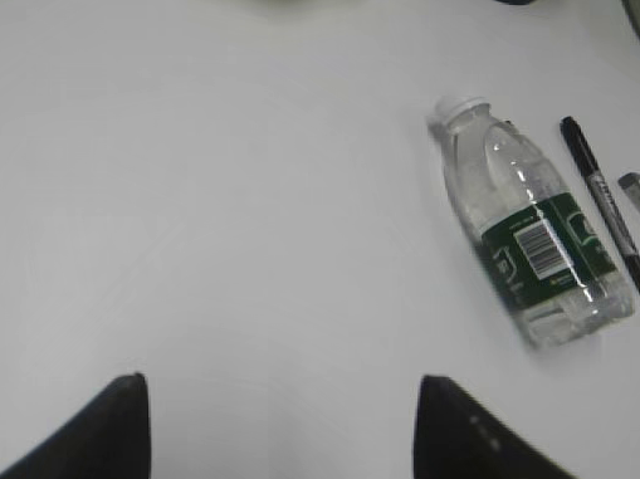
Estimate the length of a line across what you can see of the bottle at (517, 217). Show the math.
True size ≈ 17.3 cm
Endpoints: (444, 98), (589, 332)
Apparent size = √((589 - 444)² + (332 - 98)²) = 275 px
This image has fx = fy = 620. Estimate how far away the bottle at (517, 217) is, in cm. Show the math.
Distance = focal length · true size / apparent size = 620 · 17.3 / 275 = 39.0 cm
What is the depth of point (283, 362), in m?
0.349
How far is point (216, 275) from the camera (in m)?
0.360
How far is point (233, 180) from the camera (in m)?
0.387
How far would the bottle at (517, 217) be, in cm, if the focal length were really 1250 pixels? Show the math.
Distance = focal length · true size / apparent size = 1250 · 17.3 / 275 = 78.6 cm
